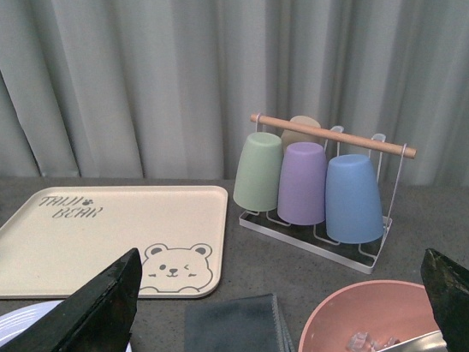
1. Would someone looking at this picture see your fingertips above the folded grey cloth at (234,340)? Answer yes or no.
Yes.
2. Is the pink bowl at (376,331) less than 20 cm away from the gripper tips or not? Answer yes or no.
No.
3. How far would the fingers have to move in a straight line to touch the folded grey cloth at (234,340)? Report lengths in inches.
13.2 in.
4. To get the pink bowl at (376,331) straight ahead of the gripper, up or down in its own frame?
Down.
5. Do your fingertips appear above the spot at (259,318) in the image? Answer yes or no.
Yes.
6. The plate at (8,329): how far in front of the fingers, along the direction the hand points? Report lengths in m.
0.176 m.
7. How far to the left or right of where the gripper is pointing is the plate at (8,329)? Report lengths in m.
Left: 0.285 m.
